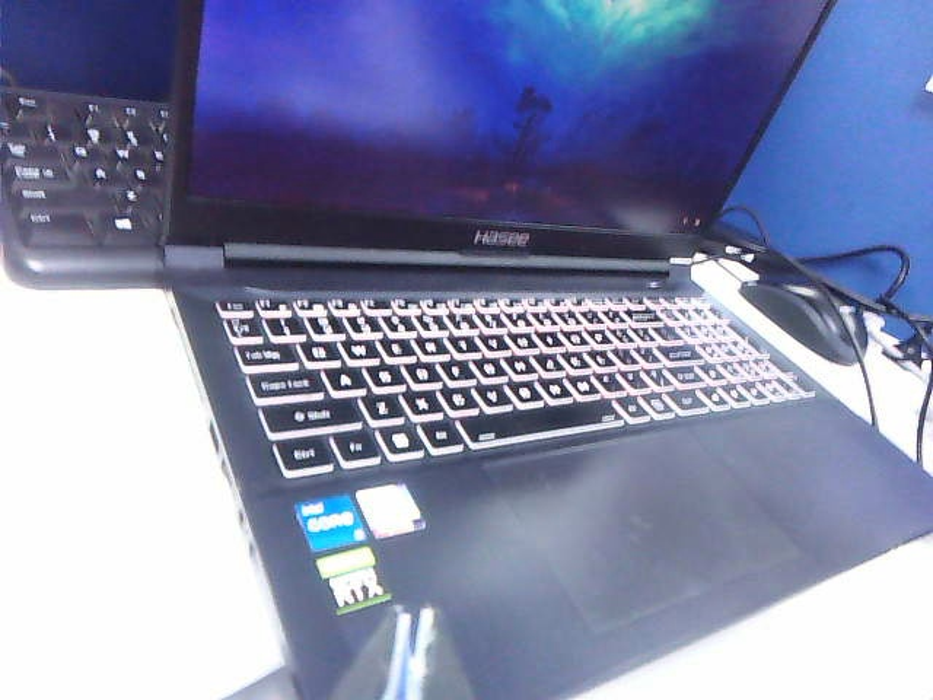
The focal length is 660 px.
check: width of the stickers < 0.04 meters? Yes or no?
yes

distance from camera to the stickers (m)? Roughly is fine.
approximately 0.22 meters

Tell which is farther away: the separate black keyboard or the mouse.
the mouse

